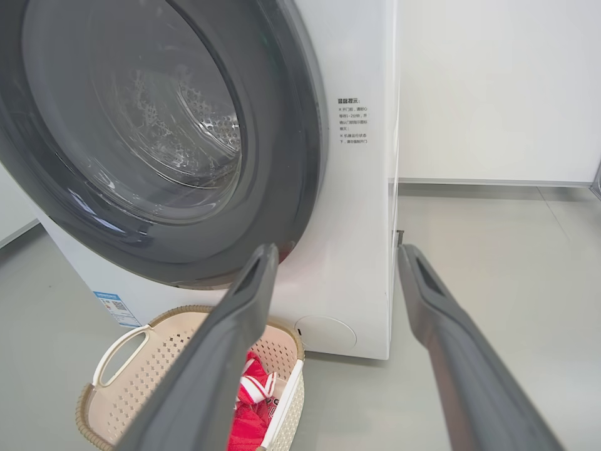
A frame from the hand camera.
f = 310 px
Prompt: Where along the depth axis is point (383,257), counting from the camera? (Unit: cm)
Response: The depth of point (383,257) is 39.7 cm.

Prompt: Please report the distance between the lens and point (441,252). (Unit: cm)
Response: The depth at point (441,252) is 79.1 cm.

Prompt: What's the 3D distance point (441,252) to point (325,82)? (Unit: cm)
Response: Point (441,252) and point (325,82) are 63.6 cm apart.

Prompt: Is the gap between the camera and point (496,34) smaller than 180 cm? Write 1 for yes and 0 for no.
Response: 1

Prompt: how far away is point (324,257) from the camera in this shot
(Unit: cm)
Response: From the viewpoint of this photo, point (324,257) is 42.1 cm away.

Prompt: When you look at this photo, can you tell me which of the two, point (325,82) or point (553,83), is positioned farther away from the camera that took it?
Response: Out of point (325,82) and point (553,83), the one further from the camera is point (553,83).

